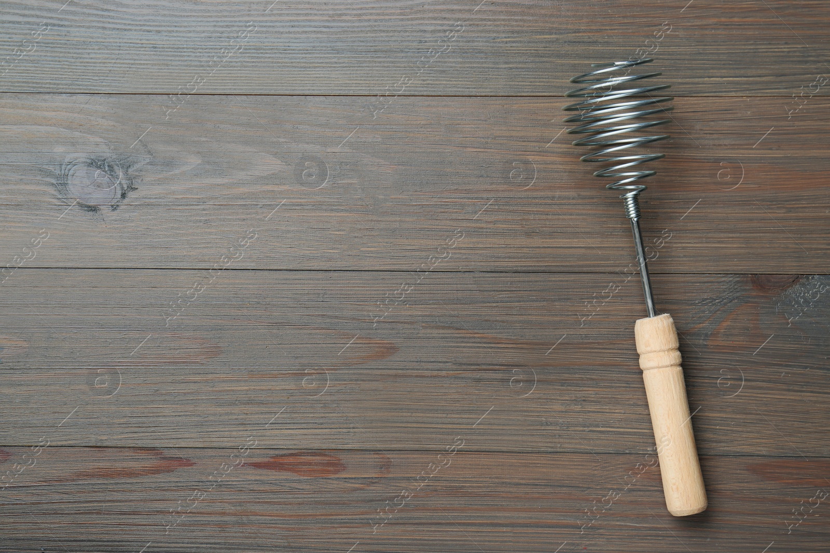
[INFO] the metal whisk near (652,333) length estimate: 260 mm
